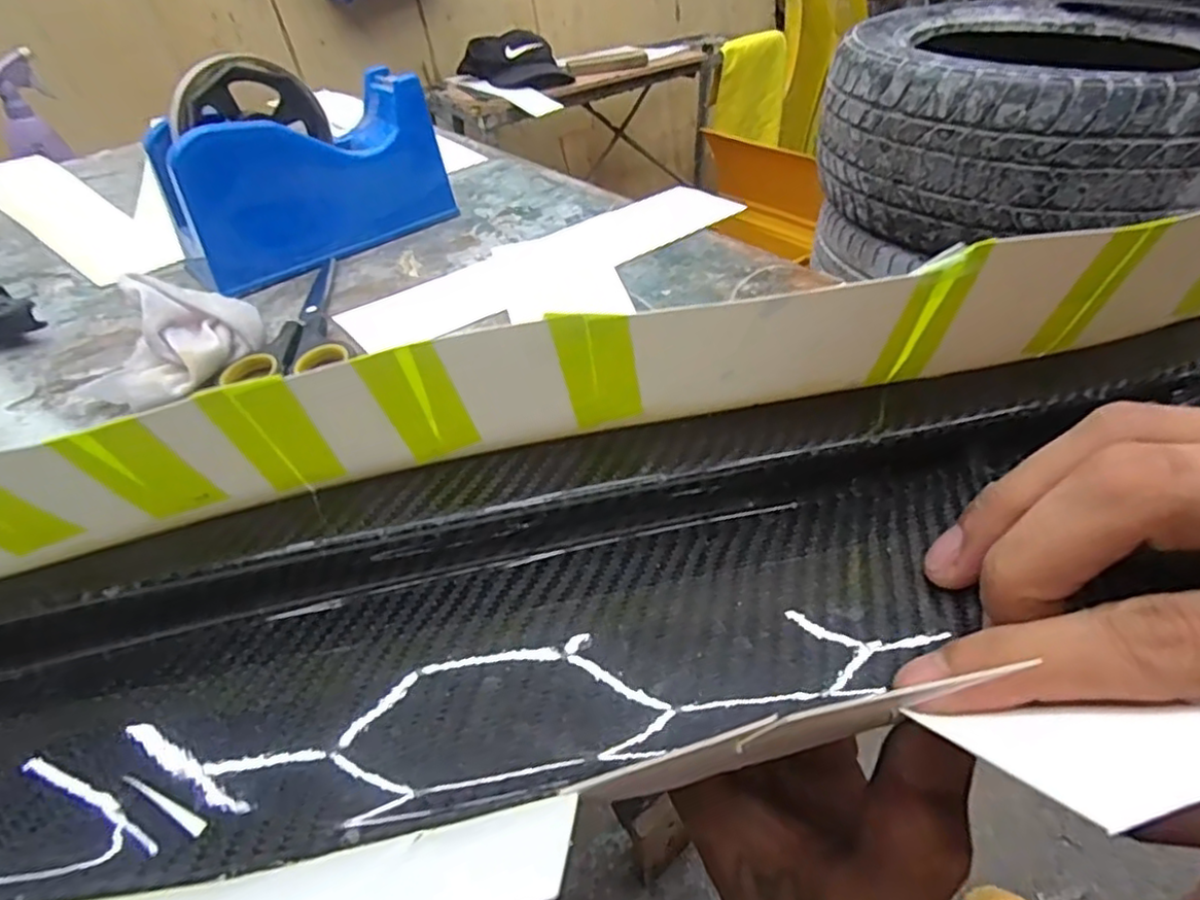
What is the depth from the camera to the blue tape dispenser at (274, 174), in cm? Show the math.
Edge pixels: (160, 193), (424, 95)
Actual span across the view ≈ 16.6 cm
Span in the image = √((424 - 160)² + (193 - 95)²) = 282 px
Focal length ≈ 680 px
Depth = focal length · actual span / span in the image = 680 · 16.6 / 282 = 40.0 cm
